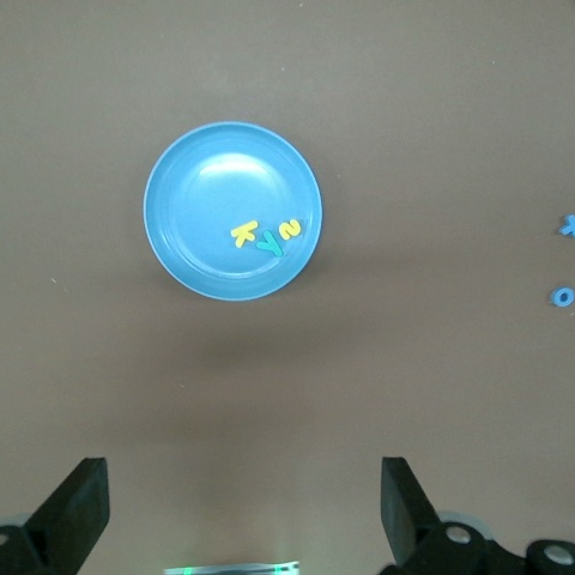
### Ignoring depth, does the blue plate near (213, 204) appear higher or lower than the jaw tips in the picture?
In the picture, the blue plate near (213, 204) appears higher than the jaw tips.

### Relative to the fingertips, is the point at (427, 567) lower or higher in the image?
The point at (427, 567) is lower in the image.

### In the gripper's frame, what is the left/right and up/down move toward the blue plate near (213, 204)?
Needs 6.1 centimetres left and 13.1 centimetres up to point at the blue plate.

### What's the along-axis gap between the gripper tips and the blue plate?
38.0 centimetres in the pointing direction.

